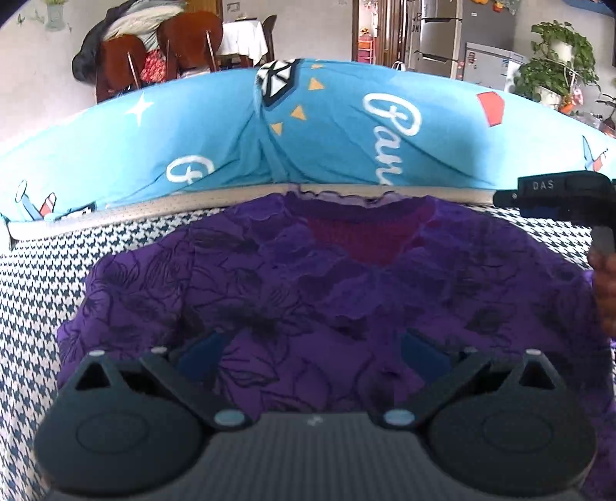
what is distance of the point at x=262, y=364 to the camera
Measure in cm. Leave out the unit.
21.3
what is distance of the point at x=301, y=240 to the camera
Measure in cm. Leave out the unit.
30.4
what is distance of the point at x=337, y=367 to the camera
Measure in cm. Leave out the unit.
21.3
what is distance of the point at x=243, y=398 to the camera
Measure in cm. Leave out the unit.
19.5
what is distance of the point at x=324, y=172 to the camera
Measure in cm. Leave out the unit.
38.3
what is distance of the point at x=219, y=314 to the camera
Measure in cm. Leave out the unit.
24.2
